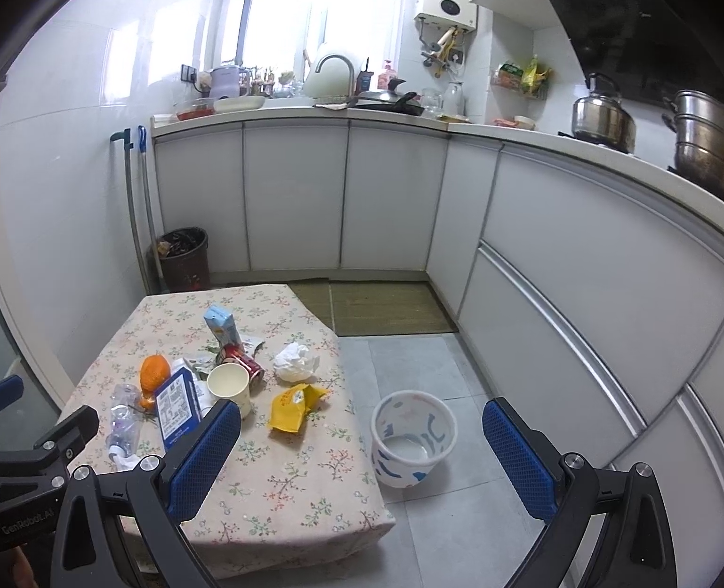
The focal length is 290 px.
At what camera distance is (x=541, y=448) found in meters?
0.069

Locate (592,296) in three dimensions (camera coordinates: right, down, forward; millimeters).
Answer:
(442, -6, 429)

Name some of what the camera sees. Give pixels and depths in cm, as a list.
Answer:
- white patterned bin (413,438): 67.1 cm
- mat (385,307): 120.8 cm

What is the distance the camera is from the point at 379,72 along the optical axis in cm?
127.6

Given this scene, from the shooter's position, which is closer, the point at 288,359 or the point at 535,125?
the point at 288,359

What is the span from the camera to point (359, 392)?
2.698 feet

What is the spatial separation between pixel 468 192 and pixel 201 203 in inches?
40.10

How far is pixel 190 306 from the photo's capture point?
677 mm

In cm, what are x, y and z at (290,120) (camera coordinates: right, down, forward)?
(-26.2, -64.4, 91.1)

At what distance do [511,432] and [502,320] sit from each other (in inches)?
29.30

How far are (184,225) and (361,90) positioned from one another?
1.123 meters

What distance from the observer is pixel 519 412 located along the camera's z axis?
24.76 inches

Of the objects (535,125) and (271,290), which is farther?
(535,125)

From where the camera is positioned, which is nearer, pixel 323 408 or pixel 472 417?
pixel 323 408

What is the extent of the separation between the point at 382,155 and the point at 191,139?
2.478 ft

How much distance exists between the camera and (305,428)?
431mm

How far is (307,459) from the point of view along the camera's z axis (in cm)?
38.3

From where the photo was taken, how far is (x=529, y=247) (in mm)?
626
